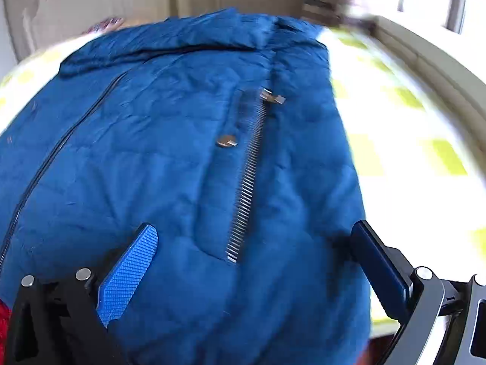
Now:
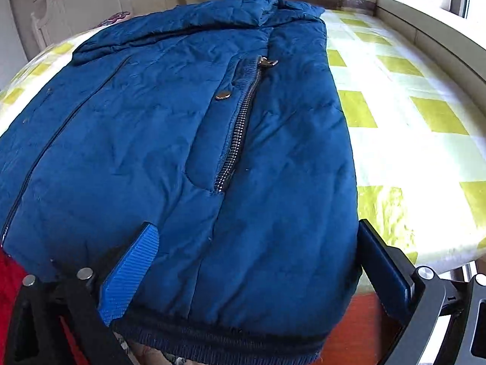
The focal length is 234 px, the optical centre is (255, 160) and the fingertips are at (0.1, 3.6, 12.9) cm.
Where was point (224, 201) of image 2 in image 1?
[239, 275]
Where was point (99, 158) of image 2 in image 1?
[93, 212]
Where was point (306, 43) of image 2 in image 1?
[311, 75]
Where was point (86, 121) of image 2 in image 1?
[74, 159]
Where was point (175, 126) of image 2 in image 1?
[176, 178]
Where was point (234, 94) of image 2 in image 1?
[239, 140]
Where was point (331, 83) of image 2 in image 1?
[342, 132]
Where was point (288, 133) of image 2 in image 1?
[301, 197]
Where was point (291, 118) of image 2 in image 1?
[302, 177]
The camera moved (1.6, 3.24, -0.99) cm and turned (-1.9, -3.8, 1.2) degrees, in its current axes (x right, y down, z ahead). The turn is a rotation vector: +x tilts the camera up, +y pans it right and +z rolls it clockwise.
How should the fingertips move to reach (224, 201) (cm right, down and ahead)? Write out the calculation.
In image 1: (239, 275)
Lens distortion: too large to triangulate
Depth by eye ≈ 11.9 cm
Right of the camera = (x - centre x) × depth / focal length = (224 - 255) × 11.9 / 234 = -1.6 cm
Down from the camera = (y - centre y) × depth / focal length = (201 - 160) × 11.9 / 234 = 2.1 cm
Offset = (right, down, depth) - fingertips = (-1.6, 2.1, 11.9) - (0.1, 3.6, 12.9) = (-1.7, -1.5, -1.0) cm
Would closing now pinch that exact spot? maybe
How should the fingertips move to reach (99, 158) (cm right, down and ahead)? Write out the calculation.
In image 1: (93, 212)
Lens distortion: too large to triangulate
Depth by eye ≈ 14.2 cm
Right of the camera ≈ -11.4 cm
Down from the camera ≈ -0.1 cm
Offset = (right, down, depth) - fingertips = (-11.4, -0.1, 14.2) - (0.1, 3.6, 12.9) = (-11.5, -3.7, 1.3) cm
Would closing now pinch that exact spot? no
